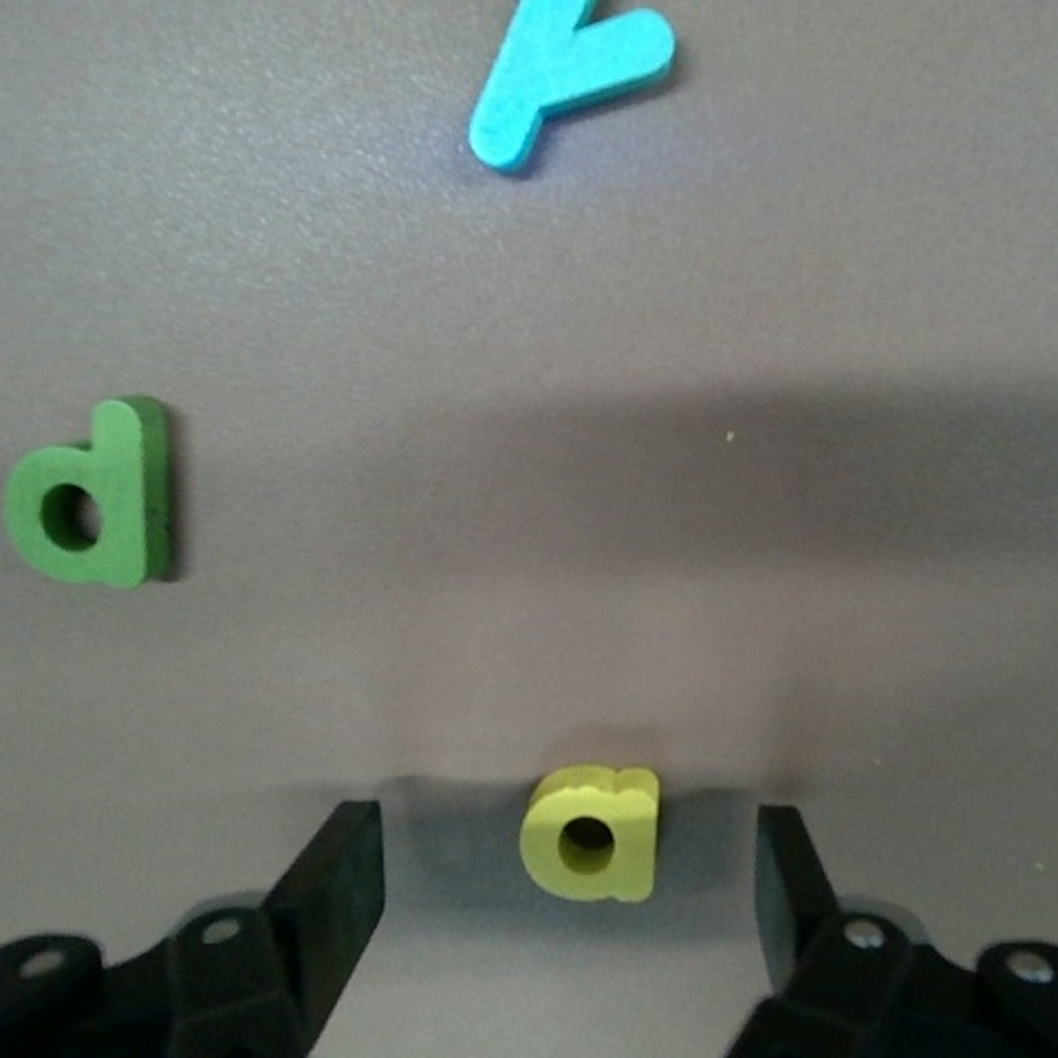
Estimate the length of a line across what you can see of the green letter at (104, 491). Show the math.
Real size ≈ 2.6 cm
Endpoints: (5, 491), (170, 491)
Apparent size = 170 − 5 = 165 px
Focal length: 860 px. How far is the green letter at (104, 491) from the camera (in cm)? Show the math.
Depth = focal length × real size / apparent size = 860 × 2.6 / 165 = 13.6 cm
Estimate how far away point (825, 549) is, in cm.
14.6
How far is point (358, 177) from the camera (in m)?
0.13
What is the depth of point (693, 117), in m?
0.13
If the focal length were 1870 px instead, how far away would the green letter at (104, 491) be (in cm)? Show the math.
Depth = focal length × real size / apparent size = 1870 × 2.6 / 165 = 29.5 cm
